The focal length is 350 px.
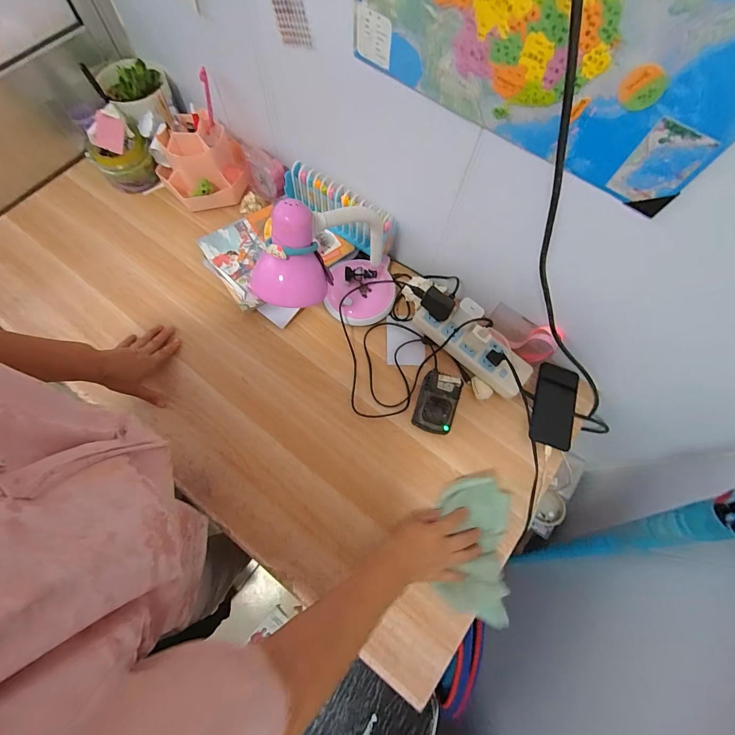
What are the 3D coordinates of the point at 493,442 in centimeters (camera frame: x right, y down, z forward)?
(22.4, 13.8, 62.1)

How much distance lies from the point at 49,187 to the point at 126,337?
0.425m

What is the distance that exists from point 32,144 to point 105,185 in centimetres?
16.7

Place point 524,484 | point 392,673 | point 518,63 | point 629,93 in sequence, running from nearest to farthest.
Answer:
point 629,93 → point 518,63 → point 392,673 → point 524,484

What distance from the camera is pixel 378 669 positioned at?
19.31 inches

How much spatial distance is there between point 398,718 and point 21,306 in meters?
1.035

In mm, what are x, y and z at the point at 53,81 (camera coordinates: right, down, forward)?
(-648, -586, 718)

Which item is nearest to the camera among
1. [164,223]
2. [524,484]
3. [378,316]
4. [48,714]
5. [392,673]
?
[48,714]

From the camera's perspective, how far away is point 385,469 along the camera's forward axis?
23.39 inches

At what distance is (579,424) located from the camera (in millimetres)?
632

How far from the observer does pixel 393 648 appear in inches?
19.75

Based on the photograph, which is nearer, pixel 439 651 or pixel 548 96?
pixel 548 96

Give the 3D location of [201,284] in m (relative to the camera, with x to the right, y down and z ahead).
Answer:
(-0.337, -0.165, 0.698)

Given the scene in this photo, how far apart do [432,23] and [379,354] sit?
0.449 metres

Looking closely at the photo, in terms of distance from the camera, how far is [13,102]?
727 mm

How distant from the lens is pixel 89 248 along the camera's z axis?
0.723 m

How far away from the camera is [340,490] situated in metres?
0.578

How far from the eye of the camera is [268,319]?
675mm

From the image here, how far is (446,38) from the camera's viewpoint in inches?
15.34

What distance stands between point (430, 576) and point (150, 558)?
15.23 inches

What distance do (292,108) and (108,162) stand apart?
1.329 ft

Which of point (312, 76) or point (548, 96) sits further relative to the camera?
point (312, 76)

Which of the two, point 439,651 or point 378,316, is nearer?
point 439,651
